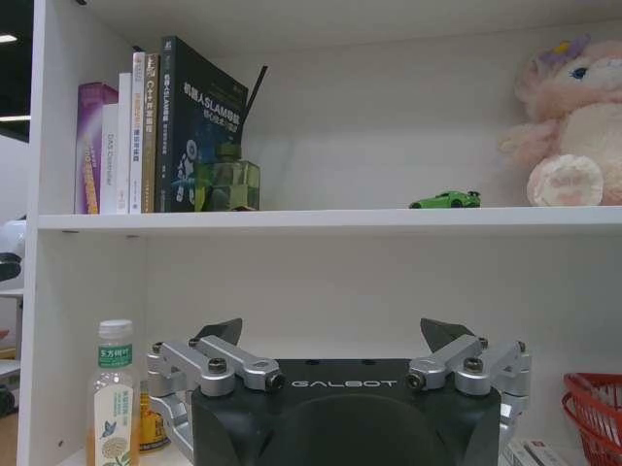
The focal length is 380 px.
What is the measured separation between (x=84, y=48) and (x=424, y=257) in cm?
62.5

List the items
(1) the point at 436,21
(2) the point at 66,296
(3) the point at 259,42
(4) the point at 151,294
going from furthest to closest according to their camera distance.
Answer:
1. (4) the point at 151,294
2. (3) the point at 259,42
3. (1) the point at 436,21
4. (2) the point at 66,296

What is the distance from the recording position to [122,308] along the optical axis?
663 millimetres

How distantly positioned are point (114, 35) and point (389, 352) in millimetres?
708

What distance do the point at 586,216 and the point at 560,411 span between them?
37.3 centimetres

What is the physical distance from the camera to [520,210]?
38.9 cm

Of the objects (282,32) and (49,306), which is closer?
(49,306)

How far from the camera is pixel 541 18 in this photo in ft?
1.932

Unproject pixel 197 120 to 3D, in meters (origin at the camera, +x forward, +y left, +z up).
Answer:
(0.584, 0.175, 0.180)

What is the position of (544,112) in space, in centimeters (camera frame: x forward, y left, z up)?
(54.0, -33.2, 17.9)

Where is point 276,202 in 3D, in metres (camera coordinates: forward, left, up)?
(0.686, 0.063, 0.064)

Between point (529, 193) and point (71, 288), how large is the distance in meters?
0.633

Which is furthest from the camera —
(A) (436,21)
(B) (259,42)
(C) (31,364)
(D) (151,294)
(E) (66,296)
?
(D) (151,294)

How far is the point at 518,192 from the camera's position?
0.609 meters

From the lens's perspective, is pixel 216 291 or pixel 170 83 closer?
pixel 170 83

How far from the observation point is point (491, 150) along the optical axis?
0.620 meters

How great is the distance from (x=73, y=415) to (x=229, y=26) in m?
0.647

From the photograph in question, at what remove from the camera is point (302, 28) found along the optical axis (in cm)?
62.4

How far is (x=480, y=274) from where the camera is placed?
0.618m

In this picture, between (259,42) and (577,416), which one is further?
(259,42)

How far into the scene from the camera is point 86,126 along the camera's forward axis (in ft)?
1.838

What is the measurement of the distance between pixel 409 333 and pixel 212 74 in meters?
0.532

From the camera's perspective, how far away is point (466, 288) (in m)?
0.622
